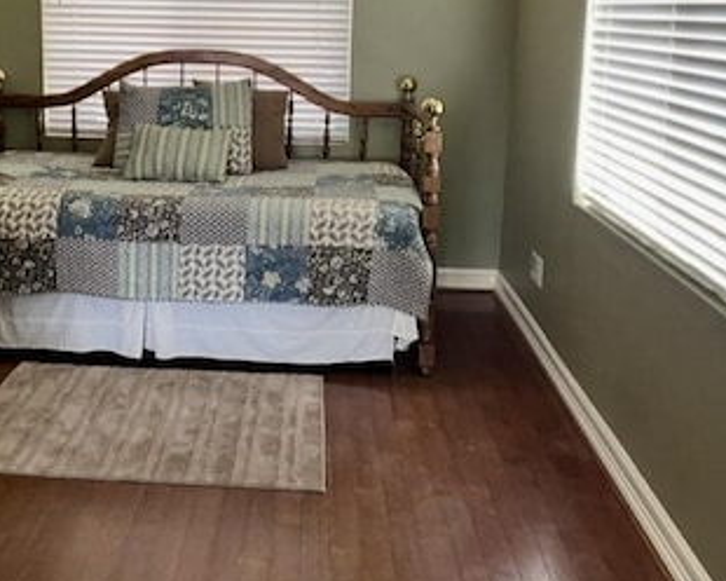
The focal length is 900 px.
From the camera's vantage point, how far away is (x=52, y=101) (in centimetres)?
385

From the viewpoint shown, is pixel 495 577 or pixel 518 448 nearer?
pixel 495 577

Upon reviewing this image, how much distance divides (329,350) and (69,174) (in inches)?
48.6

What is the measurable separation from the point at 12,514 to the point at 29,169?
164 cm

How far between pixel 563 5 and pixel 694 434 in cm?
171

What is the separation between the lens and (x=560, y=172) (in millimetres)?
3218

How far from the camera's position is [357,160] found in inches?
160

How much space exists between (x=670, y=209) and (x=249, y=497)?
1277 mm

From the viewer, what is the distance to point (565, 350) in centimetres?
313

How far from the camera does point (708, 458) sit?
2045mm

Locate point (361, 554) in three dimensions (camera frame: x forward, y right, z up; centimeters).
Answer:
(219, -1, -60)

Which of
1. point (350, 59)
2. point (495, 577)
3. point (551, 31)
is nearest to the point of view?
point (495, 577)

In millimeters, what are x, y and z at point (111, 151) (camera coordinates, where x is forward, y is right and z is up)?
(3643, -1060, 584)

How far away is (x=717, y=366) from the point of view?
78.0 inches

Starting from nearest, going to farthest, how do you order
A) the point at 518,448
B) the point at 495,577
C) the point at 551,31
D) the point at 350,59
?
1. the point at 495,577
2. the point at 518,448
3. the point at 551,31
4. the point at 350,59

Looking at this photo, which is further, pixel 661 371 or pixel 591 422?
pixel 591 422

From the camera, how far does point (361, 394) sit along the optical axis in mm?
3072

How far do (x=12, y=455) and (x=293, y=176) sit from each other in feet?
5.27

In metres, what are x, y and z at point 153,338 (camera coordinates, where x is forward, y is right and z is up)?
(3.17, -0.75, -0.17)

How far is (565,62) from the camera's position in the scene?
10.4 feet

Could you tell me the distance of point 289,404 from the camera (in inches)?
116

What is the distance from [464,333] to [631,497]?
1.32 metres
